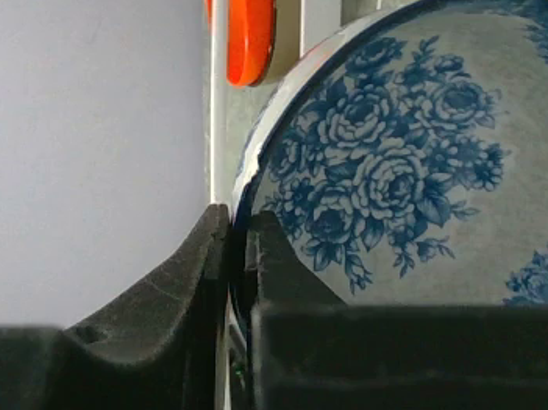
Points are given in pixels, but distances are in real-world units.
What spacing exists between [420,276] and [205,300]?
0.112 m

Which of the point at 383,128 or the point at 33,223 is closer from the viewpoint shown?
the point at 383,128

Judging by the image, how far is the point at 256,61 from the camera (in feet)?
1.306

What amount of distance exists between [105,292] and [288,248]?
886 mm

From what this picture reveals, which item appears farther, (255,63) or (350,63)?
(255,63)

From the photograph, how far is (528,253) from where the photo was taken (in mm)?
189

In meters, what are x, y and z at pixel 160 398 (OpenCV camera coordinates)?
(-0.008, 0.013, 0.042)

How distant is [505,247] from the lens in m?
0.189

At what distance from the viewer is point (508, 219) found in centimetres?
18.7

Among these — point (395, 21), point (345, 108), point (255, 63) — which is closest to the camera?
point (395, 21)

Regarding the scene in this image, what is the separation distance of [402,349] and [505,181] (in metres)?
0.163

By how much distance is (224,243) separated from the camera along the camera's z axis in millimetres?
116

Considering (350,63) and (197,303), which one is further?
(350,63)

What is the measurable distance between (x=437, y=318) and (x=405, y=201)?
0.483 feet

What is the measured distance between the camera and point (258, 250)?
11.0cm

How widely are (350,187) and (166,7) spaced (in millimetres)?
741

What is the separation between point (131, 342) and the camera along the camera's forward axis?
34 millimetres

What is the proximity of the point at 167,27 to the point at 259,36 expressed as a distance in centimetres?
50.5

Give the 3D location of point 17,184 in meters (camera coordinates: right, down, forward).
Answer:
(-0.357, -0.029, 0.853)

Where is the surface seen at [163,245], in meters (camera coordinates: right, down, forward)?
(-0.171, 0.061, 0.955)

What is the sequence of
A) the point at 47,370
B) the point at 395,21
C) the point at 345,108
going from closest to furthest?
1. the point at 47,370
2. the point at 395,21
3. the point at 345,108

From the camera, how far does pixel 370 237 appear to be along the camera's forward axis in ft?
0.586

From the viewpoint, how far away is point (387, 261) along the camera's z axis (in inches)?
7.19
